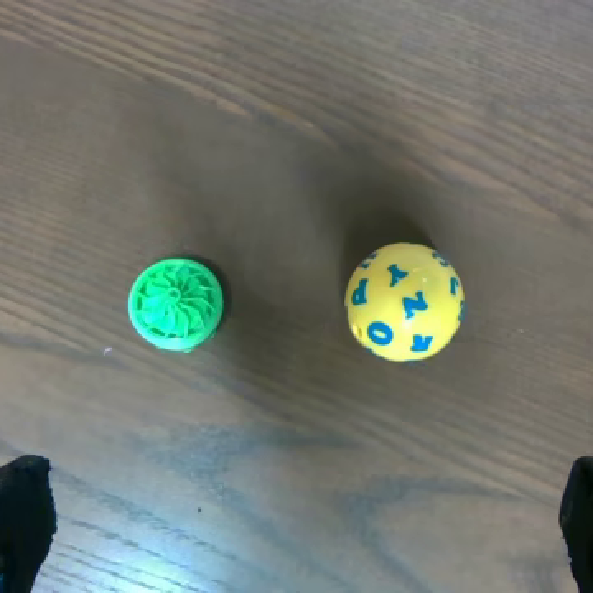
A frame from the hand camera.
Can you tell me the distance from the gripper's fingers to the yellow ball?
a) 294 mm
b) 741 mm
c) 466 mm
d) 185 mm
d

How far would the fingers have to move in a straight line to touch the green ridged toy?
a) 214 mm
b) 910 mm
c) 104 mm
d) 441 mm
a

